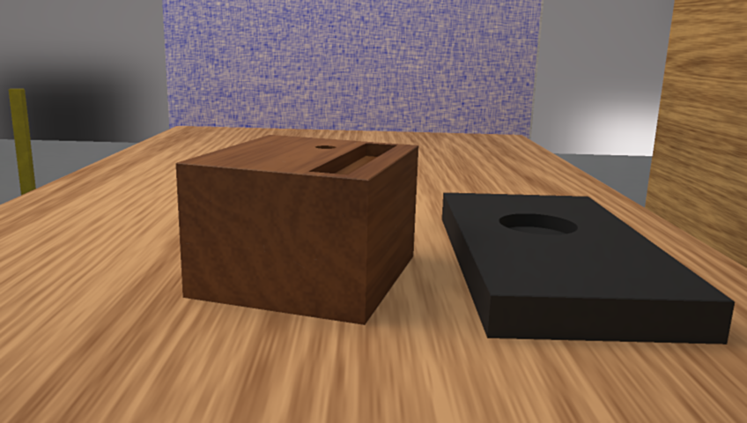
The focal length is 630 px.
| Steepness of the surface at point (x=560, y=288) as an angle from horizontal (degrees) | 0 degrees |
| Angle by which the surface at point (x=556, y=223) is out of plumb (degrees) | 0 degrees |
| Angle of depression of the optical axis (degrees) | 15 degrees |
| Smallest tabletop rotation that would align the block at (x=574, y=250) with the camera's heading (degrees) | 0 degrees |
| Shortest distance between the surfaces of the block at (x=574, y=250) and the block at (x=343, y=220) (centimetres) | 3 cm |
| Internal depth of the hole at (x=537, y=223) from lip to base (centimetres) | 1 cm |
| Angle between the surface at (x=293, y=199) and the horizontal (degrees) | 90 degrees |
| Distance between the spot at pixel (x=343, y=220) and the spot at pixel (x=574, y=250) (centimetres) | 15 cm |
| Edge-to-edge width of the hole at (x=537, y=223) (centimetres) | 5 cm |
